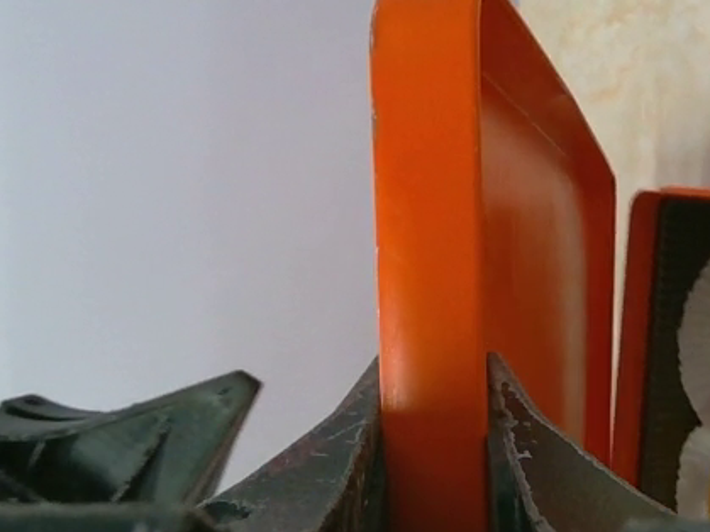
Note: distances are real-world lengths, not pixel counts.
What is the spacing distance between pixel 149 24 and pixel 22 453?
0.479 m

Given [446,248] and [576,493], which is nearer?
[576,493]

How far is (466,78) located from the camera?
10.4 centimetres

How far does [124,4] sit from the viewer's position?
0.685 m

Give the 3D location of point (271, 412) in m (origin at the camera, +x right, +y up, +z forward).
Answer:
(-0.078, -0.143, 0.732)

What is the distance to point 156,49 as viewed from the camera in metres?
0.692

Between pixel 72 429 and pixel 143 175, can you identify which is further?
pixel 143 175

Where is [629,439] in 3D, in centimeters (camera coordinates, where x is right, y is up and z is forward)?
(14.1, -8.9, 35.9)

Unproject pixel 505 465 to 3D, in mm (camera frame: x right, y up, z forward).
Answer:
(18, -24, 87)

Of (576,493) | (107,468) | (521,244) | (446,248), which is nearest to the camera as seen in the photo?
(576,493)

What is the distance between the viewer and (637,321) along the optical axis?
0.354 metres

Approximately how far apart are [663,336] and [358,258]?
411 millimetres

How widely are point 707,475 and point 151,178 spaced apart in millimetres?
540

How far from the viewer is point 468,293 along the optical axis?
0.103 meters

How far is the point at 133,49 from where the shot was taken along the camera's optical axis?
68.9cm

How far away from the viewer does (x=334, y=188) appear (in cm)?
72.1

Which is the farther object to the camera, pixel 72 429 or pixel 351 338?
pixel 351 338

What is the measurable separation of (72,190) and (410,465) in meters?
0.650

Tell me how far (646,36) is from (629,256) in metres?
0.172

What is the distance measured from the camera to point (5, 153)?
68.5cm

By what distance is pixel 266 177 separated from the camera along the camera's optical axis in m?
0.713

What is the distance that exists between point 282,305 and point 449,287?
24.68 inches

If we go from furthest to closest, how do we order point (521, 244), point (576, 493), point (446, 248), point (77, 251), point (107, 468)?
1. point (77, 251)
2. point (107, 468)
3. point (521, 244)
4. point (446, 248)
5. point (576, 493)
